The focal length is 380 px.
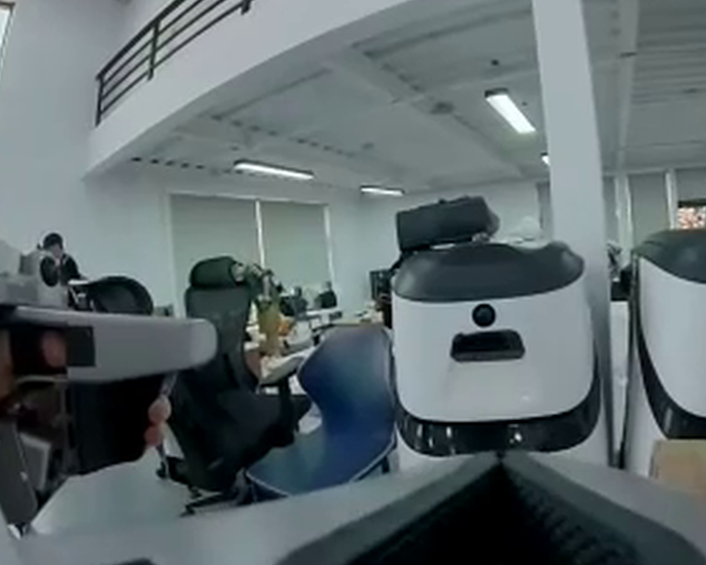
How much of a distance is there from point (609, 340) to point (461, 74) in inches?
102.64

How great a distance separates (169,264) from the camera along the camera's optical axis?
5.28m

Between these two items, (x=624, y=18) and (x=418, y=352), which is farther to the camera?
(x=624, y=18)

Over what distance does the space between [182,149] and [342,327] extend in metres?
4.23

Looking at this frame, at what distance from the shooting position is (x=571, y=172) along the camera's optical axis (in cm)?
126.1

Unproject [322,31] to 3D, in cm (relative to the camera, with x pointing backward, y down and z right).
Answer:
(-200.1, -140.3, -26.2)

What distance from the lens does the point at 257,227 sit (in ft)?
20.83

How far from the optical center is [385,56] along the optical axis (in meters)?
2.66

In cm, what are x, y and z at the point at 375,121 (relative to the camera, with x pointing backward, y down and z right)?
(-388.5, -168.4, 16.3)

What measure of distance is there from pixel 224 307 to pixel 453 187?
4.50m

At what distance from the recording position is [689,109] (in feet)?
9.35

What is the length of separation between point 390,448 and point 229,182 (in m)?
5.42

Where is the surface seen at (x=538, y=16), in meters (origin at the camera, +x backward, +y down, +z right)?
(-1.259, -1.161, 0.701)

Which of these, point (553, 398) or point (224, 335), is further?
point (224, 335)

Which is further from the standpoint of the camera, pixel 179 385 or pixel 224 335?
pixel 224 335

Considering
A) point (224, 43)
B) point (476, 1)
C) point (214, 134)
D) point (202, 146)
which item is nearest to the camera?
point (476, 1)

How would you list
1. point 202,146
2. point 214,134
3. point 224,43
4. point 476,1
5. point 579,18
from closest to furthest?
point 579,18 → point 476,1 → point 224,43 → point 214,134 → point 202,146

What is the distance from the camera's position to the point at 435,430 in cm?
86.6

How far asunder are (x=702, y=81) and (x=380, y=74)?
10.163 ft

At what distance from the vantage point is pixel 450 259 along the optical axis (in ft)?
2.78

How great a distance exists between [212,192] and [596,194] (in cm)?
546.8

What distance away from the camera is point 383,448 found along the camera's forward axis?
1.26 m

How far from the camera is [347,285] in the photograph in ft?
20.78
